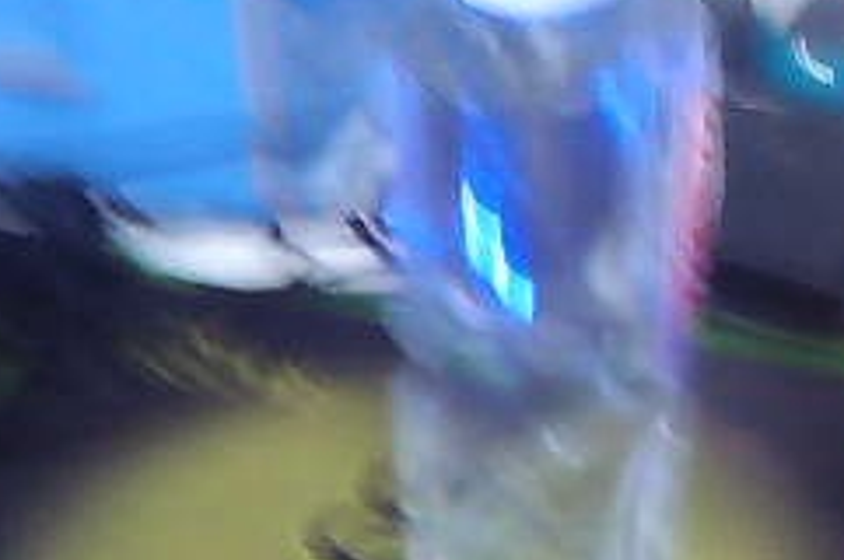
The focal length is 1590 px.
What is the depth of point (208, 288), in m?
0.50
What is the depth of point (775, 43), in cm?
53.6
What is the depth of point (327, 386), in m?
0.46
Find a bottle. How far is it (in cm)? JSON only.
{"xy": [555, 71], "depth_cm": 26.1}
